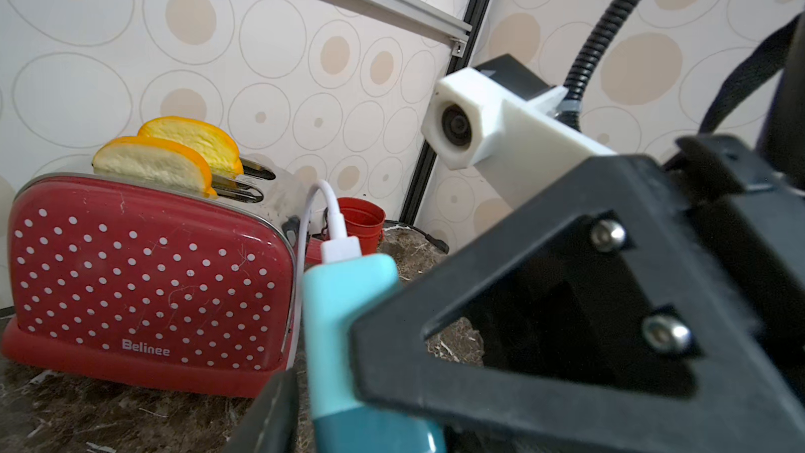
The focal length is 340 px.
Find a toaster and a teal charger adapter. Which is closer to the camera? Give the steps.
Toaster: pixel (151, 275), depth ≈ 29.2 cm
Teal charger adapter: pixel (375, 445), depth ≈ 6.8 cm
Compare the depths: 6.8 < 29.2
Answer: teal charger adapter
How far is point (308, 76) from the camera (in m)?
0.560
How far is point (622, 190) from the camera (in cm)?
8.2
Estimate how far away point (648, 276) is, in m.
0.073
